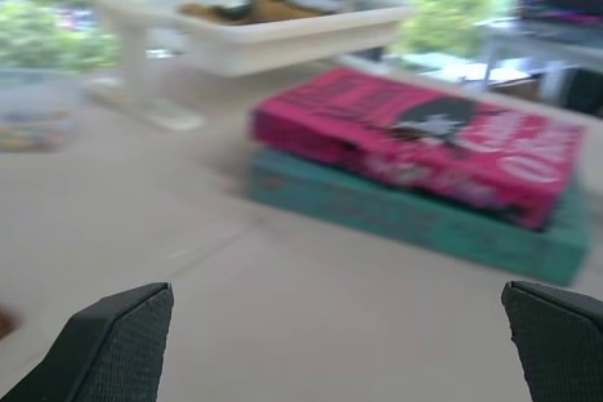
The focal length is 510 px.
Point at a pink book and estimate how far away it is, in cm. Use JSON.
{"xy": [500, 160], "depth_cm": 34.1}
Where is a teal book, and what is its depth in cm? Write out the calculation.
Position in the image: (285, 182)
Opposite edges: (274, 205), (588, 232)
Span in pixels = sqrt((588 - 274)^2 + (232 - 205)^2) = 315 px
Actual span ≈ 21.4 cm
Depth = focal length * actual span / span in pixels = 510 * 21.4 / 315 = 34.6 cm
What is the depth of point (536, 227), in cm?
32.3
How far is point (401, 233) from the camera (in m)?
0.35
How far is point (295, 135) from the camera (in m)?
0.38
